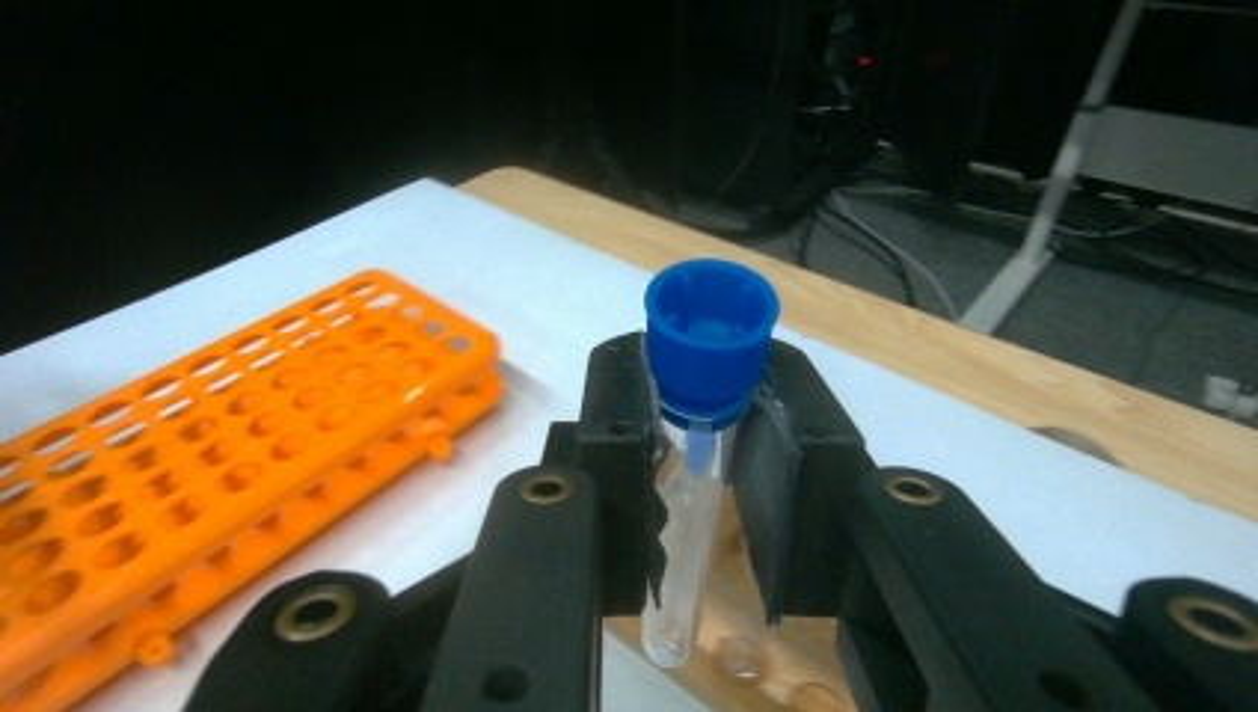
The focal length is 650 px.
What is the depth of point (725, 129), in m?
1.503
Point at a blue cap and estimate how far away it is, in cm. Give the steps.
Location: (710, 298)
Endpoints: (712, 259), (712, 419)
Apparent span = 419 - 259 = 160 px
Physical span ~ 1.9 cm
Depth = focal length * physical span / apparent span = 650 * 1.9 / 160 = 7.7 cm
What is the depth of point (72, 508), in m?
0.259
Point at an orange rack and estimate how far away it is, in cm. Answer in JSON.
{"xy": [173, 485], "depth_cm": 27.4}
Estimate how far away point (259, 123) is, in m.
1.150
